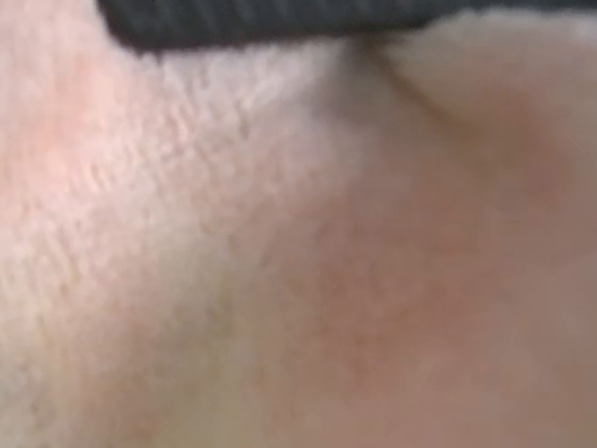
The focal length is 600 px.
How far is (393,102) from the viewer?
64 millimetres

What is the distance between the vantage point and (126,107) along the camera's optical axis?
5.8 centimetres

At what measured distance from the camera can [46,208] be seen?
0.05m

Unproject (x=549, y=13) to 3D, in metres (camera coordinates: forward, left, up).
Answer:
(0.064, -0.020, 0.017)

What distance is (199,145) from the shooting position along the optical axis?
2.35 inches

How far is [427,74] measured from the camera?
6.4 centimetres

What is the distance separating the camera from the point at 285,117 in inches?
2.45

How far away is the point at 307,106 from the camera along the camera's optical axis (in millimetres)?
63

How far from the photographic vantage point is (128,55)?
59mm

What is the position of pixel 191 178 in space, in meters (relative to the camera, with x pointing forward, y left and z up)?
(0.059, 0.010, 0.004)

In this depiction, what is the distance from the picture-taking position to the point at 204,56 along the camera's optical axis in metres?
0.06
